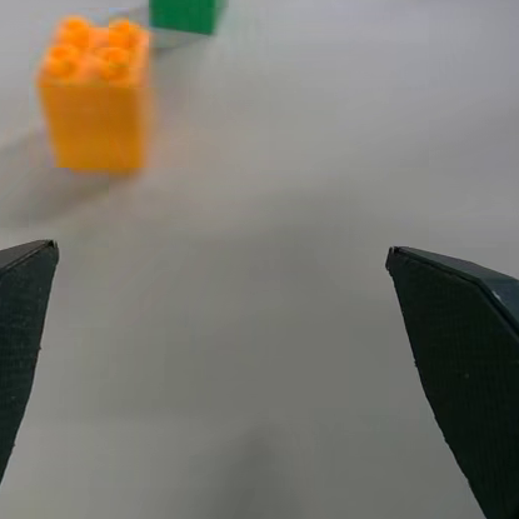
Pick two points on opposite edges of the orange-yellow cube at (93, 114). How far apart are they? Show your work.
Real size ≈ 5.1 cm
Opposite edges: (93, 26), (93, 170)
Size in the image = 170 - 26 = 144 px
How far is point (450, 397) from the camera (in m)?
0.078
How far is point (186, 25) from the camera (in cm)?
23.5
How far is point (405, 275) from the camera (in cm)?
9.6
